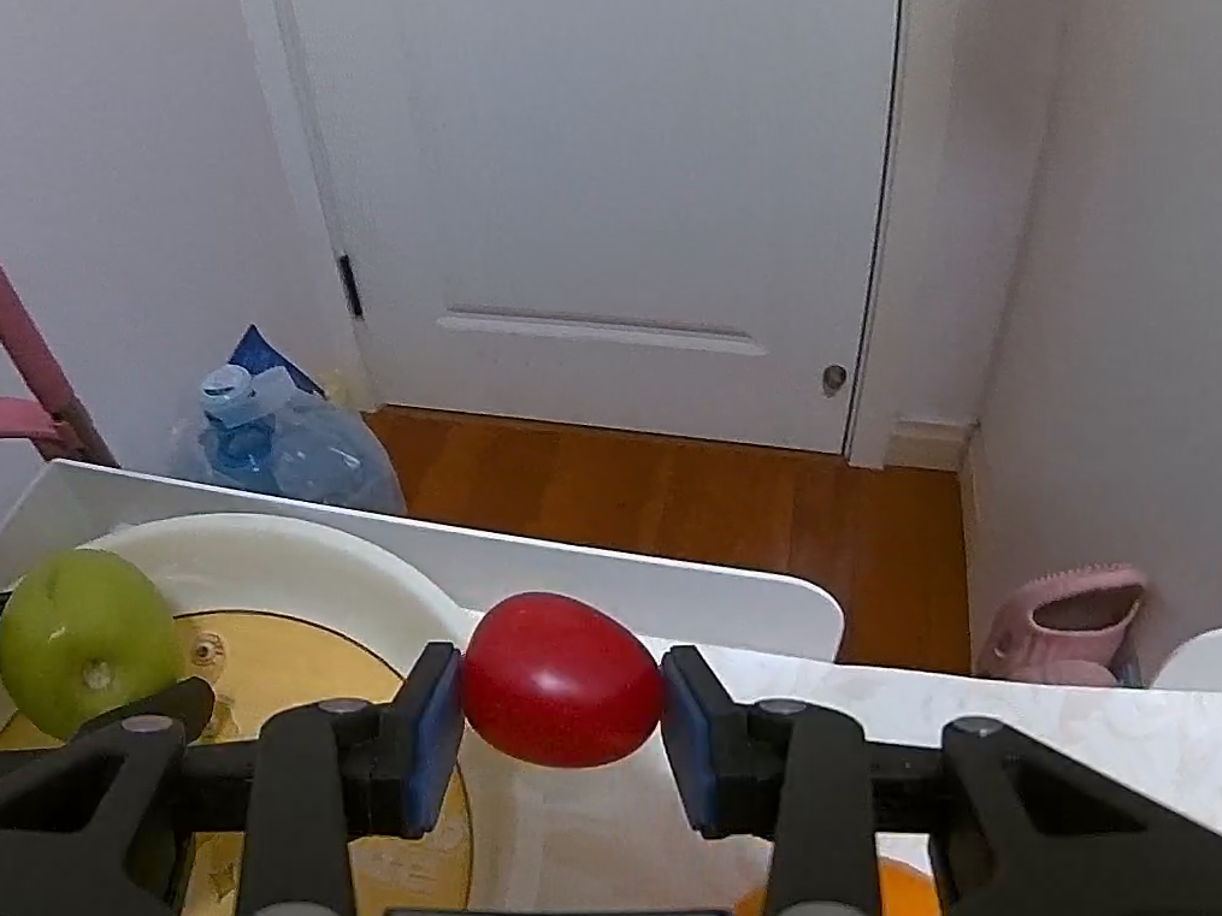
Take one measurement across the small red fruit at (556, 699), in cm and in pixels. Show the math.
True span ≈ 2.5 cm
Edge pixels: (536, 762), (588, 606)
Apparent span = √((588 - 536)² + (762 - 606)²) = 164 px
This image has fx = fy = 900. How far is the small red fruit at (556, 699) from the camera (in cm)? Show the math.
Depth = focal length · true span / apparent span = 900 · 2.5 / 164 = 13.7 cm
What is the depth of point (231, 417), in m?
0.82
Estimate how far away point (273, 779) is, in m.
0.08
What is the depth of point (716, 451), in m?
1.41
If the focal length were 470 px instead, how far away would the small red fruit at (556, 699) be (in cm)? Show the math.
Depth = focal length · true span / apparent span = 470 · 2.5 / 164 = 7.2 cm
